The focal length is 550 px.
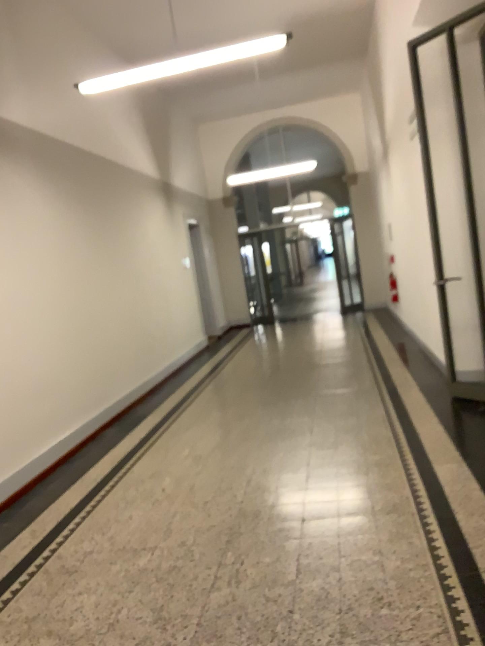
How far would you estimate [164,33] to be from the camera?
12.1 feet

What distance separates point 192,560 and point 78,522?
1026 mm

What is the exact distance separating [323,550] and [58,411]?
9.72 ft

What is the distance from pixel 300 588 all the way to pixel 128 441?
9.33 ft

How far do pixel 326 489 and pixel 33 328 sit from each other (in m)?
2.80

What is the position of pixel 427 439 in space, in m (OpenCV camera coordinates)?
(1.32, 0.85, 3.93)

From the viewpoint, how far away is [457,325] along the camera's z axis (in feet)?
15.4

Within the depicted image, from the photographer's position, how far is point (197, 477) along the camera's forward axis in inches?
154

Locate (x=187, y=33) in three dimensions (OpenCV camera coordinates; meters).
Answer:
(-0.38, -1.94, 3.69)

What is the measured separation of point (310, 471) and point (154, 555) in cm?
123

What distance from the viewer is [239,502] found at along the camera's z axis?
3.40 metres

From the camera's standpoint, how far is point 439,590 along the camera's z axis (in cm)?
228

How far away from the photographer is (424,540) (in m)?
2.66

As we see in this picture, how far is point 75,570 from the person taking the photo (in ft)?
9.50

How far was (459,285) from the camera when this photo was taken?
4559mm

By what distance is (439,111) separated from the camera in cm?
461

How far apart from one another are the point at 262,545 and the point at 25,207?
3516 millimetres

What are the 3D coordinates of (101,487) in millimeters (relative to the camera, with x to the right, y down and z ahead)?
(-1041, 1214, 4000)
